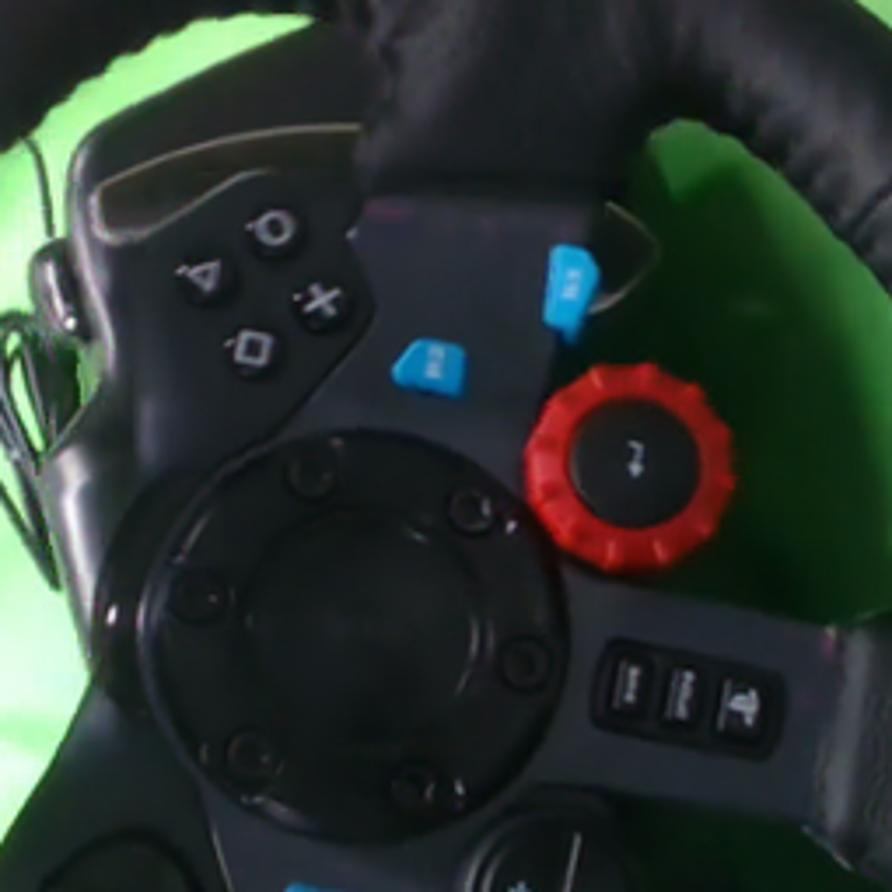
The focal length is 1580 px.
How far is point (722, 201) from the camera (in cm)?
38.9
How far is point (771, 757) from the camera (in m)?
0.269
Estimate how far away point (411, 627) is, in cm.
26.4
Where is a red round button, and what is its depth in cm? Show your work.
Position in the image: (631, 477)
Opposite edges: (575, 386), (687, 555)
Size in pixels = √((687 - 575)² + (555 - 386)²) = 203 px
Actual size ≈ 3.4 cm
Depth = focal length × actual size / size in pixels = 1580 × 3.4 / 203 = 26.5 cm
